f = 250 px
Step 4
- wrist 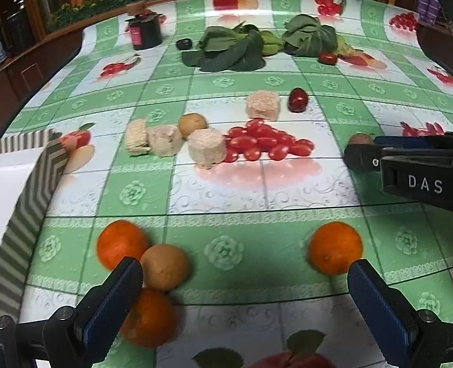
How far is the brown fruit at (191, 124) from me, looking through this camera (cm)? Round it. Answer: 20 centimetres
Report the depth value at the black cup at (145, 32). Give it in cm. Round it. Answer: 37 centimetres
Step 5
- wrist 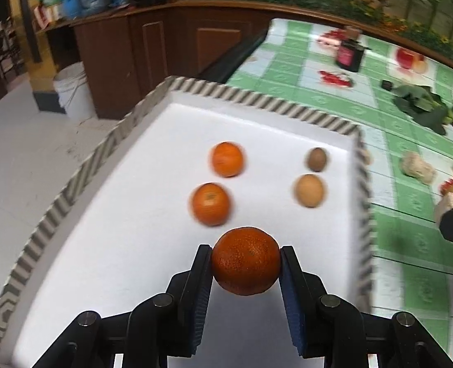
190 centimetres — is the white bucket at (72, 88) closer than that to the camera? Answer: Yes
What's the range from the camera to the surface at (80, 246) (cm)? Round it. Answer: 17 centimetres
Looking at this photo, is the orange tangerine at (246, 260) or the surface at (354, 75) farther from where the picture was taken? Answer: The surface at (354, 75)
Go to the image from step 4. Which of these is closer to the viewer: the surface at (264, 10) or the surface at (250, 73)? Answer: The surface at (250, 73)
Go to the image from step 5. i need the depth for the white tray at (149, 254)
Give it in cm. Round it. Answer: 17 centimetres
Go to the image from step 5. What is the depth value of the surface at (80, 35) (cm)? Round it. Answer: 112 centimetres
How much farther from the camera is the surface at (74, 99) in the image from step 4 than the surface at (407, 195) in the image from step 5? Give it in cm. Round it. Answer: 7 centimetres
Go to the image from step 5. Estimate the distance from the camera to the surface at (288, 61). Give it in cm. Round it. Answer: 44 centimetres
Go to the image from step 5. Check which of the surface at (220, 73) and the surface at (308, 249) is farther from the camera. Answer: The surface at (220, 73)
